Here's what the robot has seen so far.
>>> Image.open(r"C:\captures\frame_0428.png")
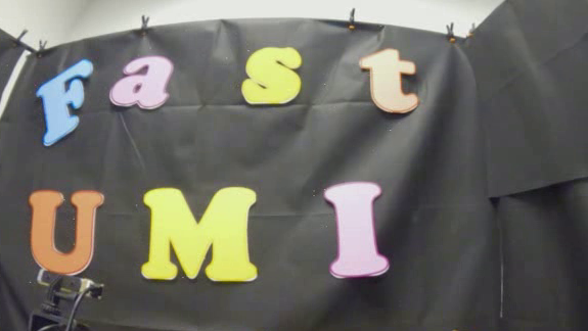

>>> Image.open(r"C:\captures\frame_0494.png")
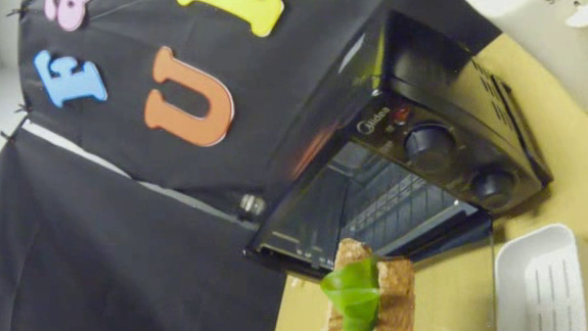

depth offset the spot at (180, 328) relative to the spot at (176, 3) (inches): 17.0
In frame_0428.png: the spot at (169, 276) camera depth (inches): 33.6
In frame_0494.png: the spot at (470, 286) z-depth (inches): 10.4
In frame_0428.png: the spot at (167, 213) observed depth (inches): 36.0
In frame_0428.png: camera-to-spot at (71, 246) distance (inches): 32.8
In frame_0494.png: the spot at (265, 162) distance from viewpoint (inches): 36.1
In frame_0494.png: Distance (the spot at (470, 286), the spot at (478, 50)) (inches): 20.5
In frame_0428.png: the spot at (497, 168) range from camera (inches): 34.7
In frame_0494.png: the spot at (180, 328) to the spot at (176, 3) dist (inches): 48.7
